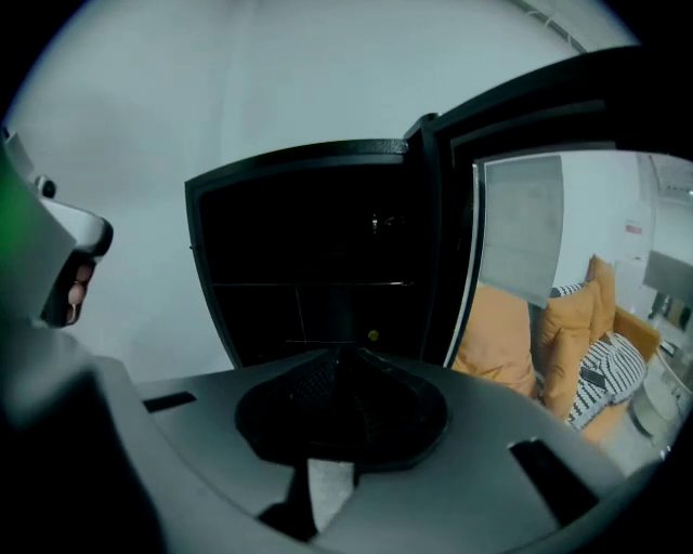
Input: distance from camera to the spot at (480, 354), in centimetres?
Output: About 38.2 centimetres
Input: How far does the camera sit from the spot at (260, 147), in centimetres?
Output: About 43.3 centimetres
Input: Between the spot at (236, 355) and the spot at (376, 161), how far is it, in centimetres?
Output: About 40.0 centimetres
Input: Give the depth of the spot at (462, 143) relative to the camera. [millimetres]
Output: About 91 millimetres
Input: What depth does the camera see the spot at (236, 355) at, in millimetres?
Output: About 271 millimetres
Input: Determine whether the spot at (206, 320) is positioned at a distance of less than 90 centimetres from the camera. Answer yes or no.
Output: Yes
